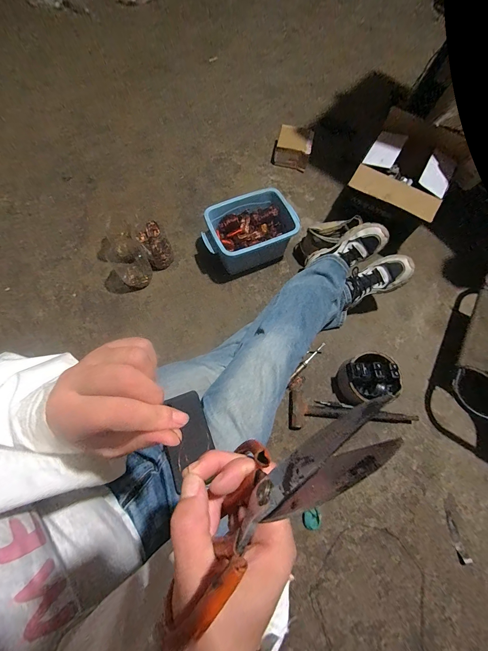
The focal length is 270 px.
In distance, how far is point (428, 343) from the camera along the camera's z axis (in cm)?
83.1

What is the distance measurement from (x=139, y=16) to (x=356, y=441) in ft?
7.024

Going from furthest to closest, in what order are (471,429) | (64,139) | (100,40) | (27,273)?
(100,40), (64,139), (27,273), (471,429)

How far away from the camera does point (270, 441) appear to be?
2.518ft

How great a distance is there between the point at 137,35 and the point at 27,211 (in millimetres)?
1065

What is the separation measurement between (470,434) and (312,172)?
975 mm

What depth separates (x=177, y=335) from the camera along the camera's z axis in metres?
0.883

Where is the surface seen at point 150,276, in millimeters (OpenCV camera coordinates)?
(-316, -167, 932)

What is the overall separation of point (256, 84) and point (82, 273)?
1.098 metres

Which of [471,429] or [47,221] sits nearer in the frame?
[471,429]

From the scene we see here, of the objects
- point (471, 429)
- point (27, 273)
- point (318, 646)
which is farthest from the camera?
point (27, 273)

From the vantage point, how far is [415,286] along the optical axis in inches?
35.11

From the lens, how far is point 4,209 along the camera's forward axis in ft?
3.496

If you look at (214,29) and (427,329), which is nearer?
(427,329)

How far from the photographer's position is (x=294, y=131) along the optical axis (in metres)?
1.000

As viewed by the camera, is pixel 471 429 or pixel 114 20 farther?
pixel 114 20

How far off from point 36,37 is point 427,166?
1.948 metres

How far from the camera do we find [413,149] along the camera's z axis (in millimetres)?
819

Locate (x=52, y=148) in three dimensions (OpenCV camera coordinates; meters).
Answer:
(-0.813, -0.749, 1.162)

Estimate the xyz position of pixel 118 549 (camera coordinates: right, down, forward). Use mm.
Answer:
(-142, 253, 310)

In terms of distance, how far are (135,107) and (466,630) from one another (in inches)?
79.10

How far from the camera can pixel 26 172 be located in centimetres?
110.3

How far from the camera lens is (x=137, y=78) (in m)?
1.296
